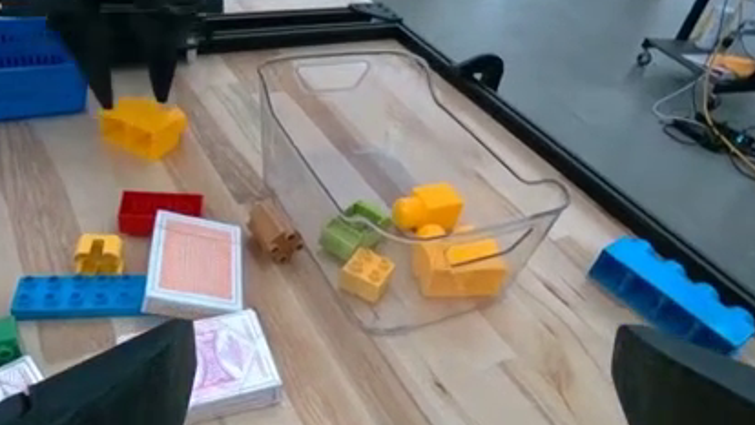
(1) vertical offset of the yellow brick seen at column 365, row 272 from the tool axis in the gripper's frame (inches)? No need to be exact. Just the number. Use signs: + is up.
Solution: -4
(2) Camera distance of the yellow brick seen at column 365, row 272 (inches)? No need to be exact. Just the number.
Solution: 17
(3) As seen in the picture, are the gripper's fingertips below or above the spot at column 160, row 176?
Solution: below
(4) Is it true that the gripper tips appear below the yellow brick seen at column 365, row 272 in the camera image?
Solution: yes
